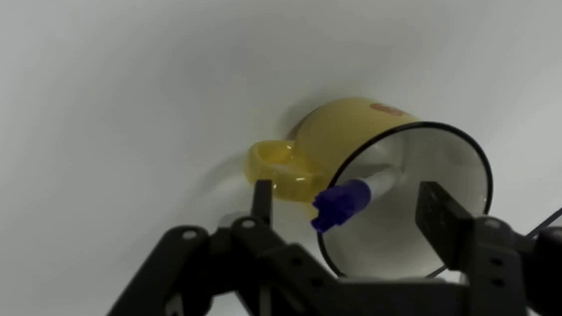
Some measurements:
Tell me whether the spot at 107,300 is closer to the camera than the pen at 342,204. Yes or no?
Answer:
No
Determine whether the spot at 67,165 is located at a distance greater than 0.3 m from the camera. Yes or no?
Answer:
No
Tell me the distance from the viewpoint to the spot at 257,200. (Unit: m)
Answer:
I'd estimate 0.141 m.
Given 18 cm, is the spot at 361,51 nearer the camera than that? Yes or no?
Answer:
No
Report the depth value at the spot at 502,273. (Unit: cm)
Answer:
9.0 cm or so.
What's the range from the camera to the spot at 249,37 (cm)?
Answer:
I'd estimate 22.0 cm.
